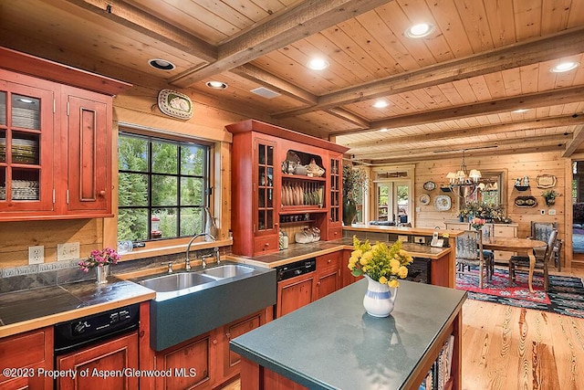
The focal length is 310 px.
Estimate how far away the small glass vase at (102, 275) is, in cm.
213.1
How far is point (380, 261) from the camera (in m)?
1.57
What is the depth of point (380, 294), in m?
1.59
